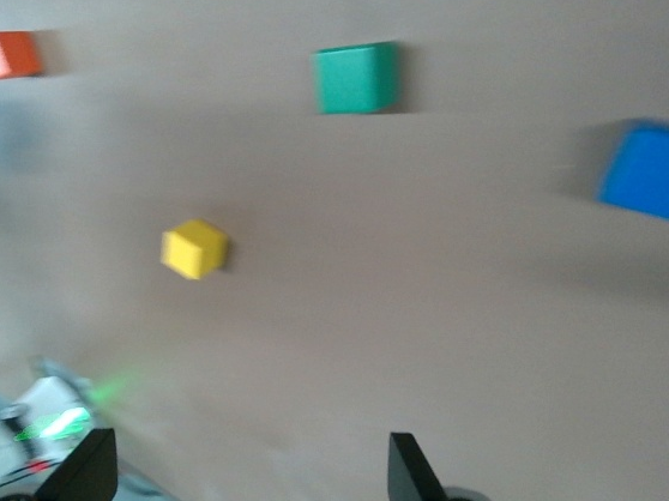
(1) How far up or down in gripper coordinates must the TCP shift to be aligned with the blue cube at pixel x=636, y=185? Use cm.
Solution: 10.1 centimeters up
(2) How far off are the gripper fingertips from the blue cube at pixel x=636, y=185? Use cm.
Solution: about 28.8 centimeters
